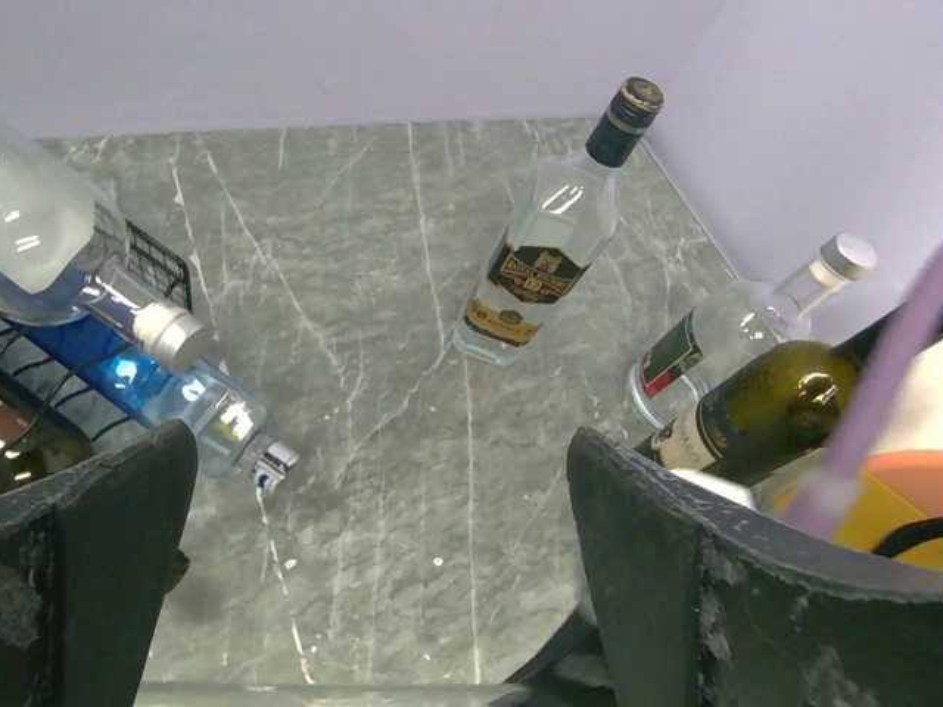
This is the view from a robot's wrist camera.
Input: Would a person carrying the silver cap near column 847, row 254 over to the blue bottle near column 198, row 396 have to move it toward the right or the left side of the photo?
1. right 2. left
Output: 2
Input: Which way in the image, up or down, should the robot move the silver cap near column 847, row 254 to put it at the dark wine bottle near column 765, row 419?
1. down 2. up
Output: 1
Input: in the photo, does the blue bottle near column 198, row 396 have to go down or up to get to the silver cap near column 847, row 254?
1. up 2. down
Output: 1
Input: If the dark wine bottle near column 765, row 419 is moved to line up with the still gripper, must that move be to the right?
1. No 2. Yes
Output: 1
